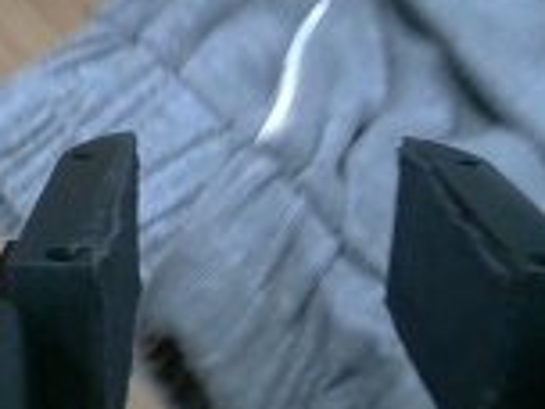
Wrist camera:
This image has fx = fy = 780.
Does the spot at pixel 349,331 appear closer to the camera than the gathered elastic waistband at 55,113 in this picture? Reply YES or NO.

YES

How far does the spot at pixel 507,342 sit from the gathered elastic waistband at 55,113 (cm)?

12.4 centimetres

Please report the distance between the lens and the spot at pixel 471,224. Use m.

0.082 metres

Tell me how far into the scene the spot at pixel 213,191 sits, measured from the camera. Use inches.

6.3 inches

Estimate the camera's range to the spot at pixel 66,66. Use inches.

7.0 inches

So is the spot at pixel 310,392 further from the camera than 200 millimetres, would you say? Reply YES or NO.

NO

